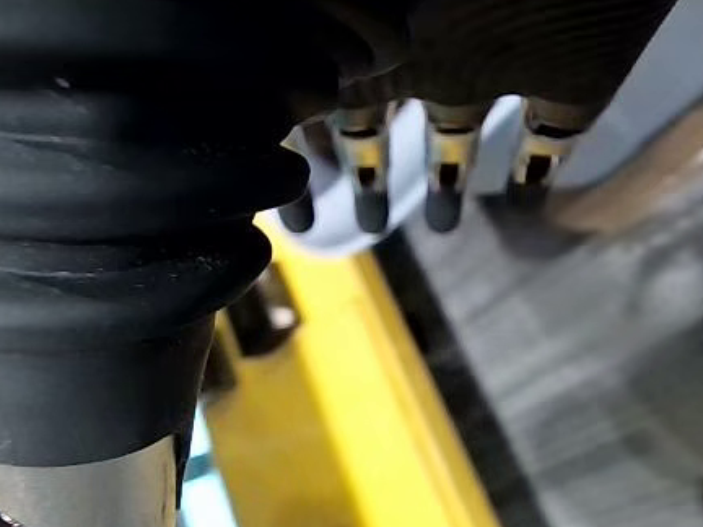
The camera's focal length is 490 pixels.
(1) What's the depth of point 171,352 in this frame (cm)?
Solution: 6.5 centimetres
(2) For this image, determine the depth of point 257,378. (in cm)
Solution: 66.3 centimetres
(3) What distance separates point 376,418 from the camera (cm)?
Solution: 53.5 centimetres
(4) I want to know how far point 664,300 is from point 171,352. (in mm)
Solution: 615 millimetres
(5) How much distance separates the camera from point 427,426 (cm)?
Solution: 56.7 centimetres
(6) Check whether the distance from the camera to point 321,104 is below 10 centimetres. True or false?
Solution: True
